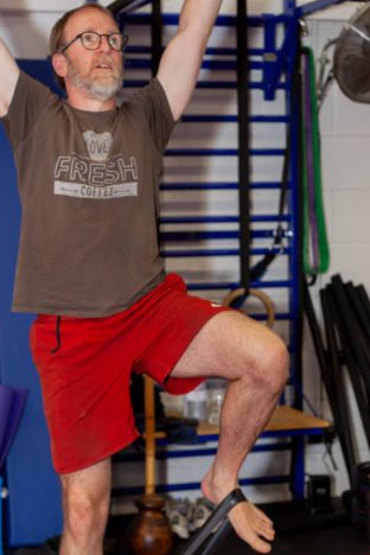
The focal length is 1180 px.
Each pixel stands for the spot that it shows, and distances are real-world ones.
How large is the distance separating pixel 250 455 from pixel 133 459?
1.94ft

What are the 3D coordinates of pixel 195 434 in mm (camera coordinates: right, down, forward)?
(42, 660, 4952)

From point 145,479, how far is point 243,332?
241 cm

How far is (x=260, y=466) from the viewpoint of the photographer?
5.66m

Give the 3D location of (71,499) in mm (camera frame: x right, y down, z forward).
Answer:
(-317, 622, 3288)

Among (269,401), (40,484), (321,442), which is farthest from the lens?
(321,442)

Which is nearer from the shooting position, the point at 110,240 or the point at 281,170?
the point at 110,240

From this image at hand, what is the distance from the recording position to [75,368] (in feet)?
10.7

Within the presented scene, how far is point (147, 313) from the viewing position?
3.29 m

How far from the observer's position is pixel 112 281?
3.27 meters

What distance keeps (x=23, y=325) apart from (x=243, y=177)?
4.02ft

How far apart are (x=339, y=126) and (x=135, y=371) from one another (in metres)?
2.74

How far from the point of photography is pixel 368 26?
529cm

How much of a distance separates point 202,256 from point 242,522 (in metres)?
2.56

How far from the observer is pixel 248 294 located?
5.33 metres

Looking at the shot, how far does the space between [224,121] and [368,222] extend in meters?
0.89

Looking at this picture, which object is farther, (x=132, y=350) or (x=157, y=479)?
(x=157, y=479)

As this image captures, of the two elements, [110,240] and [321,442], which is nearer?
[110,240]

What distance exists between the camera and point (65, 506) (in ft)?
10.9

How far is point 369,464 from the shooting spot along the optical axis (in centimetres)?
512

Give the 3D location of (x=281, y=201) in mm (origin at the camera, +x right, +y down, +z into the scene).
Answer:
(448, -355, 5503)

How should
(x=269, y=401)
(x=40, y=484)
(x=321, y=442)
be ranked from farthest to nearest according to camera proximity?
1. (x=321, y=442)
2. (x=40, y=484)
3. (x=269, y=401)

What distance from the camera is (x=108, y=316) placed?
3.25 m
